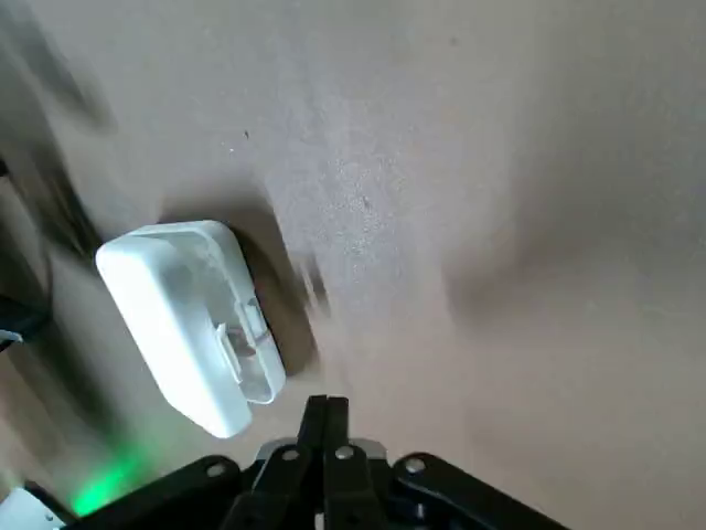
the box maximum length ... 11.5 cm.
